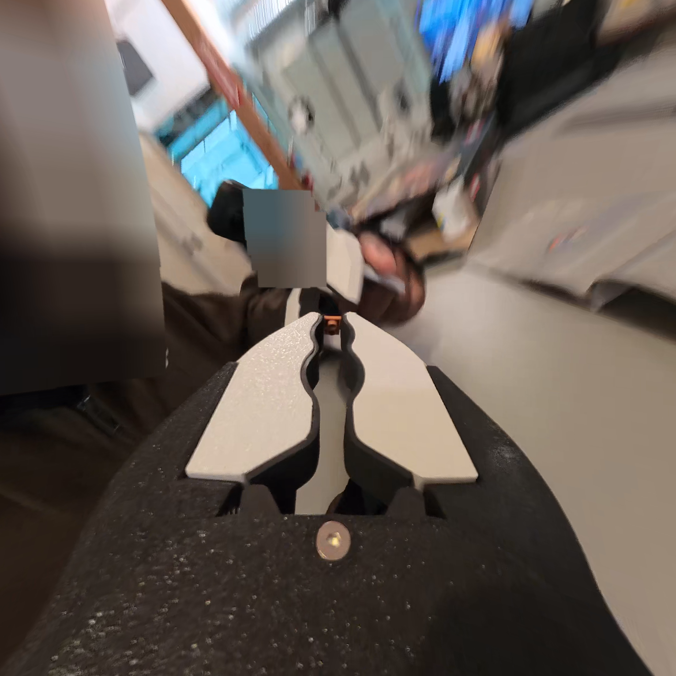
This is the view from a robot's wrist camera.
- Could you estimate how far the small orange brick @ (332, 323) is from the camera in millimeters? Roughly is fine. Write numbers in words.
- one hundred thirty millimetres
- 3000 millimetres: is point (329, 65) farther than that from the camera?
- yes
- Compared with point (663, 41), is point (574, 583) closer to the camera?
- yes
- Is point (235, 477) less than 50 millimetres away from where the picture was taken?
- no
